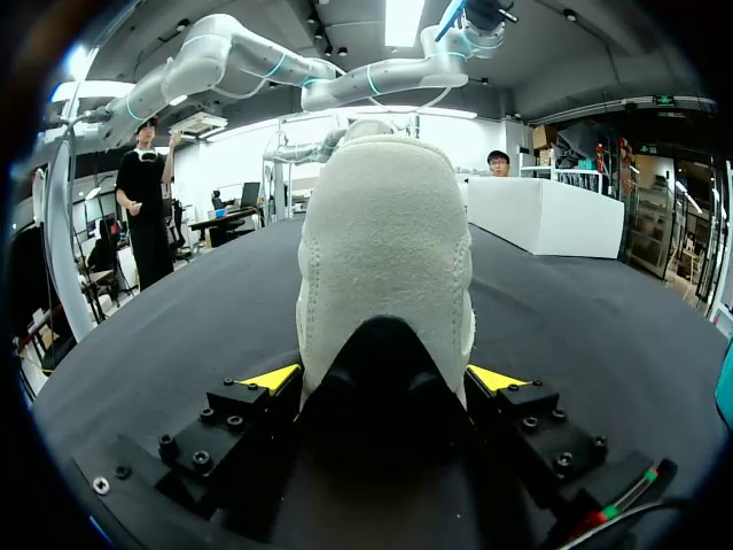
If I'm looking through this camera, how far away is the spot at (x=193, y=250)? 148.5 inches
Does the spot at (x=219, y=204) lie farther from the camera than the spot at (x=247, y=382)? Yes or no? yes
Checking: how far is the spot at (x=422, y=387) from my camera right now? 2.7 inches
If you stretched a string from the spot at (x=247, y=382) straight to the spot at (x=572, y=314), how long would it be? 10.7 inches
